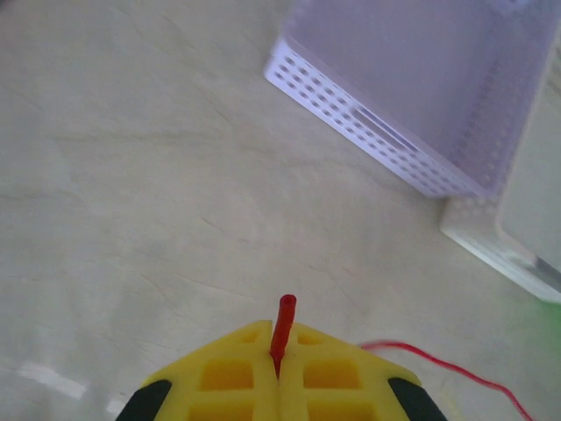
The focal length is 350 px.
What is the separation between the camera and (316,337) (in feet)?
0.265

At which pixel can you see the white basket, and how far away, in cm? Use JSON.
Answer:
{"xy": [494, 245], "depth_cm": 35.3}

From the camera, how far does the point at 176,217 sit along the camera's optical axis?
1.009 feet

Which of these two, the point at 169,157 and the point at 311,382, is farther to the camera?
the point at 169,157

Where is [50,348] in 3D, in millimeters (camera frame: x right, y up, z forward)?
(-176, -107, 265)

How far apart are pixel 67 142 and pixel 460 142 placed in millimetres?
411

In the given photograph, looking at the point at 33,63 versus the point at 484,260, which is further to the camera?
the point at 484,260

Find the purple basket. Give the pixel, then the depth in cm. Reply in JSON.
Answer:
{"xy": [351, 113], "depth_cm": 32.0}

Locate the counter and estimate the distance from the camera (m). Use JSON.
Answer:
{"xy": [131, 219], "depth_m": 0.295}

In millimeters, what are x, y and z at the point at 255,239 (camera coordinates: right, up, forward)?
(-19, -26, 330)

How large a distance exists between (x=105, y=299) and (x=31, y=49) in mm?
217

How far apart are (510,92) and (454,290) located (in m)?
0.234

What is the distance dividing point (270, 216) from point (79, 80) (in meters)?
0.206

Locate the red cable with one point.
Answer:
[282, 317]

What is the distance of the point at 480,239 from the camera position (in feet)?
1.195

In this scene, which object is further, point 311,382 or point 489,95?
point 489,95

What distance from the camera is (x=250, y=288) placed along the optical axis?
1.059 feet

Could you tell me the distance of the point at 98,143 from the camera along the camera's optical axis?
0.962 ft

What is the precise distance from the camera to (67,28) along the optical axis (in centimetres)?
29.5

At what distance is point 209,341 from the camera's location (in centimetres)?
30.5

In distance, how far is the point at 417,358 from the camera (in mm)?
376
